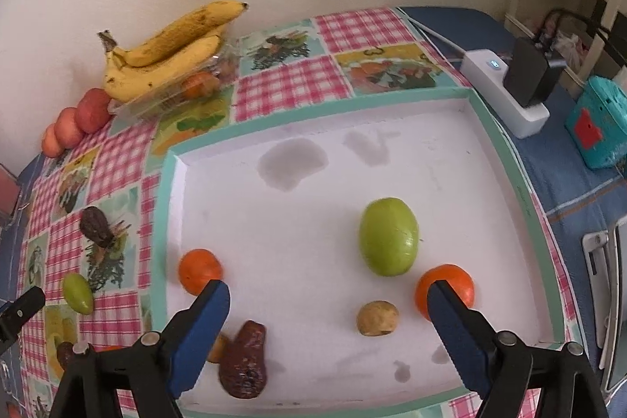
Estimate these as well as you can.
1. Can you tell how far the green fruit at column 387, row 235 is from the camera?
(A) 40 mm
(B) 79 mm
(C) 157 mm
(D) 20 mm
C
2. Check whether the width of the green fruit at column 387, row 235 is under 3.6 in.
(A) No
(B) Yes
B
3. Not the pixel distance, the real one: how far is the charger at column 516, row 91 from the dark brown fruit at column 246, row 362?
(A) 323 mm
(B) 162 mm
A
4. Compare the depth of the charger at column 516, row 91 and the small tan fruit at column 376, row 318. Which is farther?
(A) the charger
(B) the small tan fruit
A
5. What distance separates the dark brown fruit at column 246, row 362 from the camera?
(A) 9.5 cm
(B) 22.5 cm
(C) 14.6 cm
C
